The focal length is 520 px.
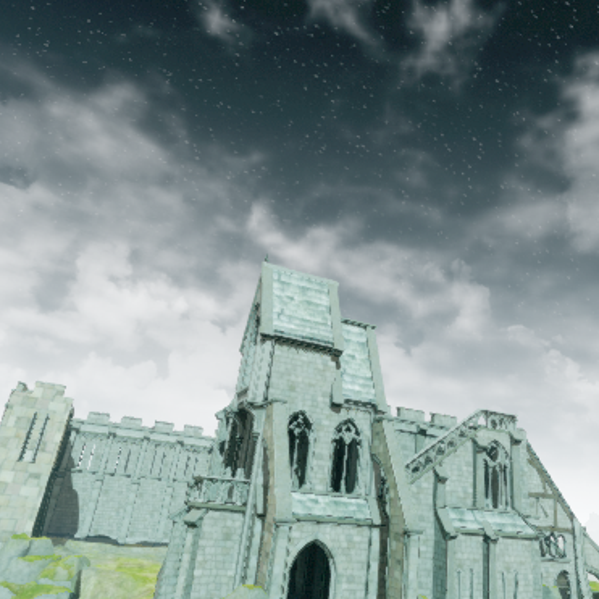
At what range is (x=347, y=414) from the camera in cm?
3241

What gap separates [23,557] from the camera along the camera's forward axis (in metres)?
42.7

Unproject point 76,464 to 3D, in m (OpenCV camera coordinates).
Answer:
(-23.33, 17.60, 59.84)

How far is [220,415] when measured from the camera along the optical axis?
1578 inches

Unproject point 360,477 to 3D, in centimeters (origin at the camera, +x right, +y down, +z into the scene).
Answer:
(391, 1067, 3141)

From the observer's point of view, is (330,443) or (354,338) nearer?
(330,443)

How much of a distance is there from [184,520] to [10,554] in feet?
73.5

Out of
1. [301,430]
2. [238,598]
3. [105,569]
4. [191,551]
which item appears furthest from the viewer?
[105,569]

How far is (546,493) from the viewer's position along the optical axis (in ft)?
131

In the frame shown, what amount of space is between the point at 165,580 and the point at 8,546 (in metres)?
20.0

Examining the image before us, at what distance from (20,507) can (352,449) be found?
28.8 meters

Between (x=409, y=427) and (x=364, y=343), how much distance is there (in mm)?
6934

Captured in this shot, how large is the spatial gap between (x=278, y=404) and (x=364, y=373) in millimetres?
7254

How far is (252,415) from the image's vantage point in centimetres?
3057

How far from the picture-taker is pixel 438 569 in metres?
31.4

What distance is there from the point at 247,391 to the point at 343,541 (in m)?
9.89

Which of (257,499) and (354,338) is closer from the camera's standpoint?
(257,499)

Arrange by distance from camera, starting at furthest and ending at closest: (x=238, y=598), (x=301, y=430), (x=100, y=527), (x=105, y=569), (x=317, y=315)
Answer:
(x=100, y=527)
(x=105, y=569)
(x=317, y=315)
(x=301, y=430)
(x=238, y=598)

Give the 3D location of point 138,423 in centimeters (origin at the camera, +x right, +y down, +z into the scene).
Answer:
(-1893, 1498, 6628)

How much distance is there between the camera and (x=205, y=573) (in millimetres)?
27763

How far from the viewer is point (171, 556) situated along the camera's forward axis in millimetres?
29790

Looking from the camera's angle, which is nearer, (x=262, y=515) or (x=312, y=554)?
(x=262, y=515)

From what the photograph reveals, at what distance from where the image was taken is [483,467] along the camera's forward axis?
1367 inches
